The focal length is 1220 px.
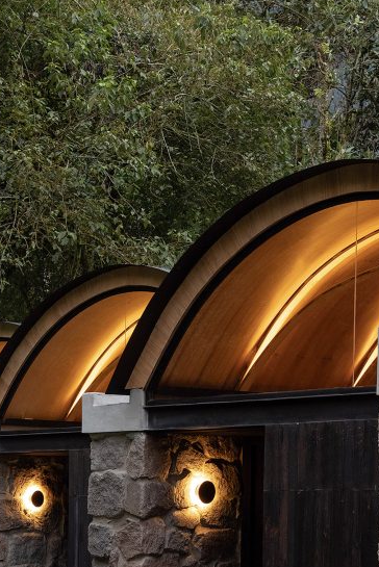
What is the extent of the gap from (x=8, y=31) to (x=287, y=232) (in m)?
10.3

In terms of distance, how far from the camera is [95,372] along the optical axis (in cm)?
1071

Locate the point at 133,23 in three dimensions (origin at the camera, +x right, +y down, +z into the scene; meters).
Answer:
(-0.80, -3.73, 17.23)

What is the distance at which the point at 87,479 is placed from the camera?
9.27 m

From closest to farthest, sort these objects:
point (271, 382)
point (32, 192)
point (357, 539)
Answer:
point (357, 539) < point (271, 382) < point (32, 192)

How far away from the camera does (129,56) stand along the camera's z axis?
16772 mm

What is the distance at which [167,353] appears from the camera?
765cm

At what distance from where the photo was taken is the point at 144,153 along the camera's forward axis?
15745 millimetres

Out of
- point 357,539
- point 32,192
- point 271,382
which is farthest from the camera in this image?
point 32,192

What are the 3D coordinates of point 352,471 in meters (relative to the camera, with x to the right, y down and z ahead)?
(0.88, 1.01, 6.67)

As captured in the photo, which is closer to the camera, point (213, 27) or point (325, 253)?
point (325, 253)

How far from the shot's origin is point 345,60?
72.1ft

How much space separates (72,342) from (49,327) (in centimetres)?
44

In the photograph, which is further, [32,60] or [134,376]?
[32,60]

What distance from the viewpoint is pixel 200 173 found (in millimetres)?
17446

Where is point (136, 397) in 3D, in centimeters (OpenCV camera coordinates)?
(-33, 71, 770)

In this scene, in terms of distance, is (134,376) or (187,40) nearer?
(134,376)

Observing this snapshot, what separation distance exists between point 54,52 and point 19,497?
719cm

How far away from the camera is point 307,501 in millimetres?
6913

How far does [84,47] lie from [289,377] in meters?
8.44

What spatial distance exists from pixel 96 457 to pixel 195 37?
9906 mm

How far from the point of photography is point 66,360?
1046 centimetres

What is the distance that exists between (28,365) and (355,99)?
13.0 metres
